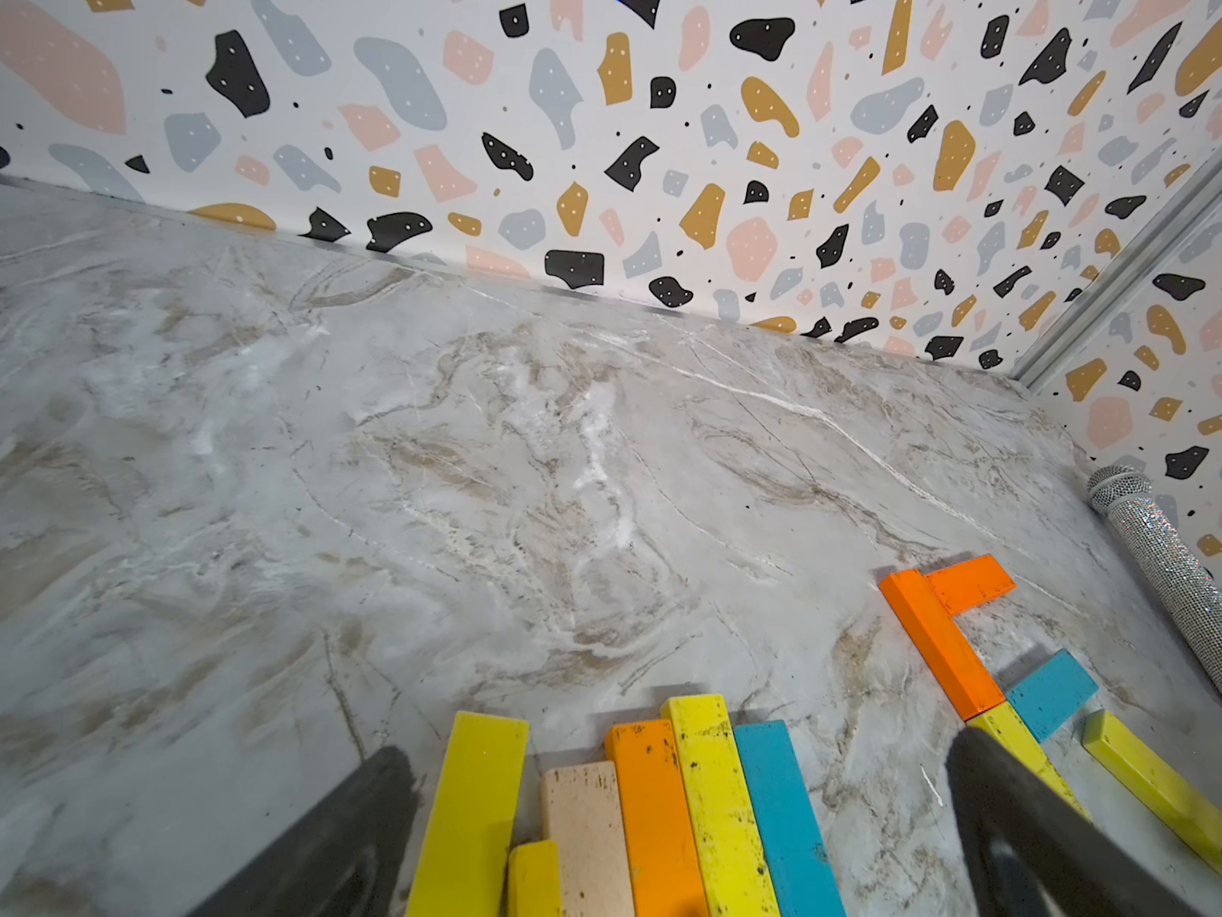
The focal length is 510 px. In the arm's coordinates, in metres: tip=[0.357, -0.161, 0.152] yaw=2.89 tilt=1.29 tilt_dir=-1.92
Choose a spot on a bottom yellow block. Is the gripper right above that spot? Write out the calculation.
Bottom yellow block: at (525, 870)
Where the gripper would land: (546, 888)
Error right in the image ~ -0.008 m
Error up in the image ~ 0.004 m
Image right, in the arm's axes = (cos(yaw), sin(yaw)) = (cos(2.89), sin(2.89)) = (-0.969, 0.249)
Image up, in the arm's axes = (-sin(yaw), cos(yaw)) = (-0.249, -0.969)
Move = error right * image right + error up * image up = -0.008 * (-0.969, 0.249) + 0.004 * (-0.249, -0.969) = (0.007, -0.006) m
Goal = tip + move = (0.357, -0.161) + (0.007, -0.006) = (0.364, -0.167) m
Distance to move = sqrt(0.007**2 + (-0.006)**2) = 0.009 m
Lined up (within 0.02 m)? 0.009 < 0.02, so yes
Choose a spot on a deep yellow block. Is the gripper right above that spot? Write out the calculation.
Deep yellow block: at (473, 810)
Where the gripper would land: (546, 888)
Error right in the image ~ -0.027 m
Error up in the image ~ 0.022 m
Image right, in the arm's axes = (cos(yaw), sin(yaw)) = (cos(2.89), sin(2.89)) = (-0.969, 0.249)
Image up, in the arm's axes = (-sin(yaw), cos(yaw)) = (-0.249, -0.969)
Move = error right * image right + error up * image up = -0.027 * (-0.969, 0.249) + 0.022 * (-0.249, -0.969) = (0.021, -0.028) m
Goal = tip + move = (0.357, -0.161) + (0.021, -0.028) = (0.378, -0.189) m
Distance to move = sqrt(0.021**2 + (-0.028)**2) = 0.035 m
Lined up (within 0.02 m)? 0.035 >= 0.02, so no
